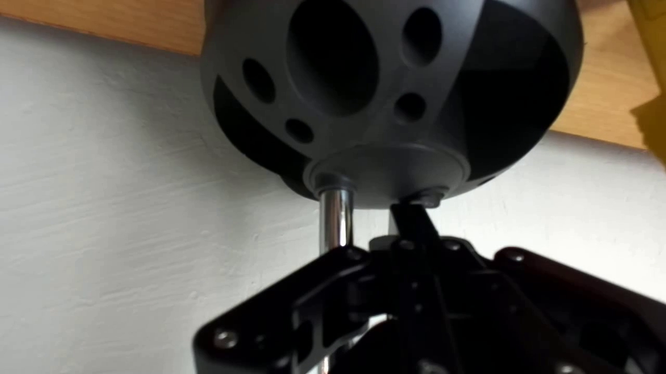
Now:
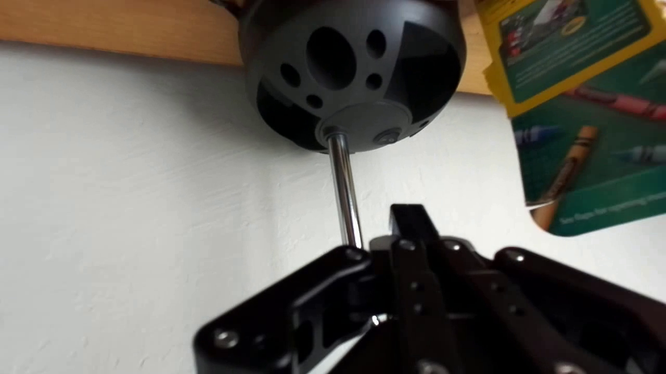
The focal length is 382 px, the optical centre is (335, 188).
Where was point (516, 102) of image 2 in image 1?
out of view
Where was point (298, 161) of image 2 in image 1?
[289, 204]
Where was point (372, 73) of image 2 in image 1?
[407, 92]
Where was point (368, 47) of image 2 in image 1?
[405, 42]
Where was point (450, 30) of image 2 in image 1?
[564, 23]
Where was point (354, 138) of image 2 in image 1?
[365, 198]
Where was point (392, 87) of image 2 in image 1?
[442, 121]
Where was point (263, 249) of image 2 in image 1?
hidden
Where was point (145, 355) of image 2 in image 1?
out of view
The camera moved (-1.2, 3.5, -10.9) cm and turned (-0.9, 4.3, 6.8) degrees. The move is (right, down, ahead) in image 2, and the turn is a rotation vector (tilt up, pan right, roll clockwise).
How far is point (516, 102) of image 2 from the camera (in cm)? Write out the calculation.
Same point in image 1: out of view, so can't triangulate
Depth by eye ≈ 20.6 cm
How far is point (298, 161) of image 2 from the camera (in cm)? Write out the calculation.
Same point in image 1: (289, 204)
Lens distortion: small
With the camera's turn undone = (289, 204) rotated by (0.9, -4.3, -6.8) degrees = (262, 205)
Parallax in y = 205 − 161 = 44 px
Pixels from centre = 205 − 188 = 17 px
Depth = (focal length × move down − pixels from centre × move ahead) / parallax = (382 × 3.5 − 17 × (-10.9)) / 44 = (1337 − (-185.3)) / 44 = 1522.3 / 44 = 34.6 cm
